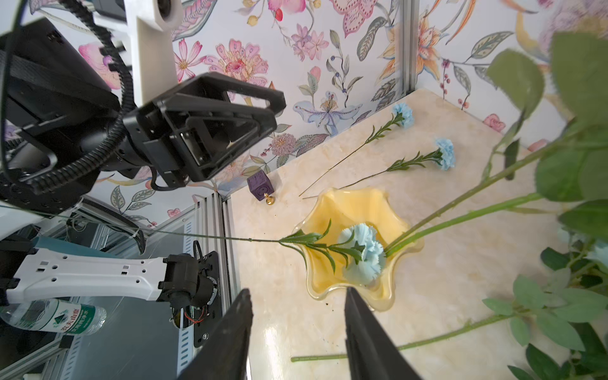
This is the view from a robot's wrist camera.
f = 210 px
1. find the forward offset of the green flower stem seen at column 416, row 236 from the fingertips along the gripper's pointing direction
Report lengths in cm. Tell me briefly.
Around 11.4 cm forward.
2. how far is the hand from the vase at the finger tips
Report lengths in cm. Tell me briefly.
Around 22.1 cm, I'd say.
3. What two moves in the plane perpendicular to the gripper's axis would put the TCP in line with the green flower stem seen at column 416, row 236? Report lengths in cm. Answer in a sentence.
To line the gripper up with the green flower stem seen at column 416, row 236 in its own frame, it should move 12.4 cm to the right and 5.9 cm down.
